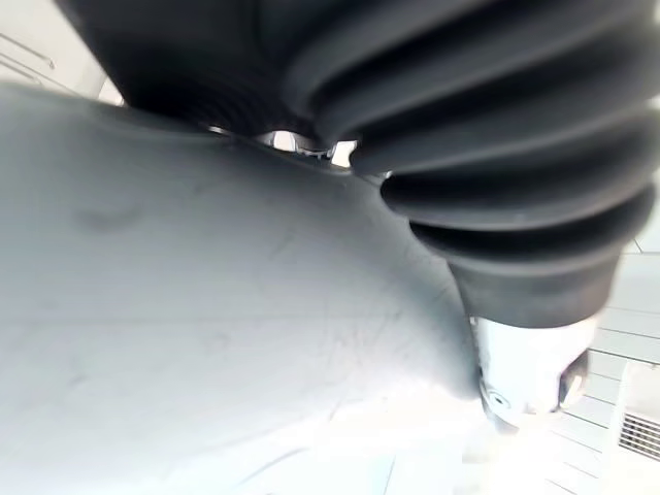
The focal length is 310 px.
Q1. Please tell me the depth of the surface at (347,226) as seen from the camera. Report lengths in centimeters.
A1. 8.5 cm.

Q2. Work out how far the surface at (331,185) is from the camera's viewpoint. Report lengths in centimeters.
A2. 8.4 cm.

Q3. distance the surface at (197,359) and the surface at (217,235)
Report lengths in centimeters.
A3. 3.0 cm.

Q4. Where along the depth axis is the surface at (197,359), counting from the camera? Report lengths in centimeters.
A4. 7.5 cm.

Q5. Could you estimate how far the surface at (74,424) is from the camera? Report lengths in centimeters.
A5. 6.2 cm.

Q6. Find the distance between the surface at (301,334) and the camera. Report lengths in centimeters.
A6. 8.6 cm.

Q7. The surface at (217,235) vs the surface at (540,173), which is nearer the lens?
A7. The surface at (540,173).

